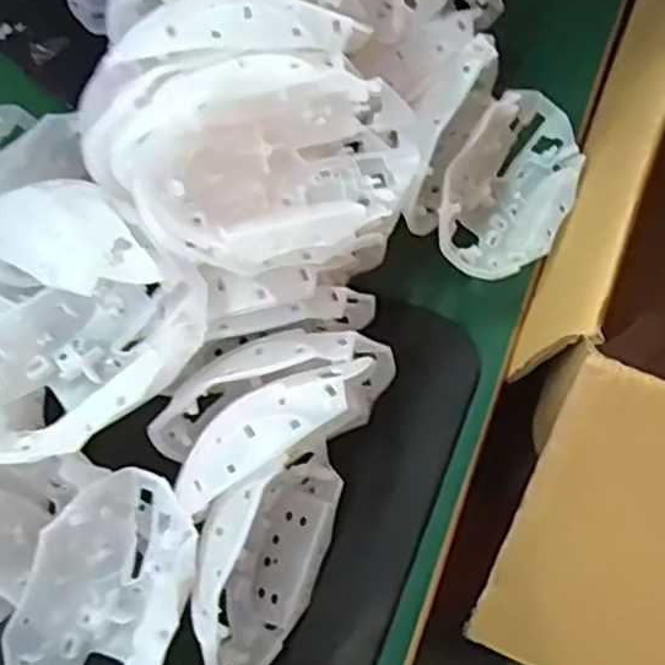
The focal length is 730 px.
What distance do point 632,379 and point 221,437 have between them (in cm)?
17.3

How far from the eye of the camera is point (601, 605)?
0.37m

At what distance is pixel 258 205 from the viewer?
12.58 inches

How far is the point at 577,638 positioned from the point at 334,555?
0.14m

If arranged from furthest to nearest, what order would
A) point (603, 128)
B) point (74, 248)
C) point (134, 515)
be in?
point (603, 128) > point (134, 515) > point (74, 248)

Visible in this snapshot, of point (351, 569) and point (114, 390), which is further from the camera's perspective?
point (351, 569)

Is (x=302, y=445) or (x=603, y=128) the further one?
(x=603, y=128)

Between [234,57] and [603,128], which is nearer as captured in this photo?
[234,57]

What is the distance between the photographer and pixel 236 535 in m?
0.31

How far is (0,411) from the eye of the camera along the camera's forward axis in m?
0.33

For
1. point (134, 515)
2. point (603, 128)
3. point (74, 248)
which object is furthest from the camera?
point (603, 128)

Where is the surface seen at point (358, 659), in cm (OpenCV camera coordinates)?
(1.3, 15.5, 35.3)

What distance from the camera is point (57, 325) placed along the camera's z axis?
1.111 feet

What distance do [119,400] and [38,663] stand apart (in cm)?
12.1

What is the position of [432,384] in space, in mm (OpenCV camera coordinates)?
(54, 28, 397)

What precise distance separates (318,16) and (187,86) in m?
0.07

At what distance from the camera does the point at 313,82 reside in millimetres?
297

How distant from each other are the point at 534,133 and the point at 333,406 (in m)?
0.21

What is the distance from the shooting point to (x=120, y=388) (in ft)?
1.02

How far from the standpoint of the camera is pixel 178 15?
0.987 feet

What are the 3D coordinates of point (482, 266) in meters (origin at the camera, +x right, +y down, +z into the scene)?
(0.079, -0.035, 0.383)

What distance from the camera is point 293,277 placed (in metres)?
0.33

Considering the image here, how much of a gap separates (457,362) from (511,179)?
112 mm
